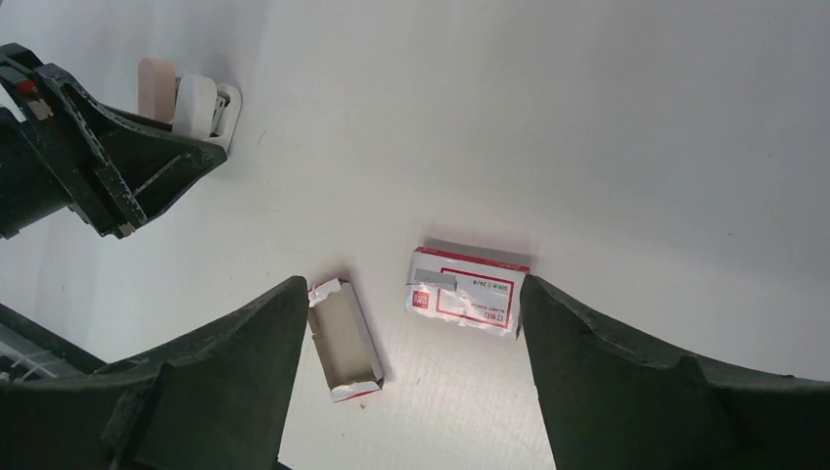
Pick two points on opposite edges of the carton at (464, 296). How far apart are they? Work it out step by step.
True size ≈ 4.0 cm
Endpoints: (459, 325), (472, 256)
Apparent size = √((472 - 459)² + (325 - 256)²) = 70 px
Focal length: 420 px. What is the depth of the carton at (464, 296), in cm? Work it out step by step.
Distance from the camera = focal length · true size / apparent size = 420 · 4.0 / 70 = 24.0 cm
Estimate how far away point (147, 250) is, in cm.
36.7
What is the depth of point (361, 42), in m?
0.28
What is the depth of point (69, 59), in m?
0.41
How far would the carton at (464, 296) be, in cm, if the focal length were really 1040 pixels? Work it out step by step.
Distance from the camera = focal length · true size / apparent size = 1040 · 4.0 / 70 = 59.4 cm
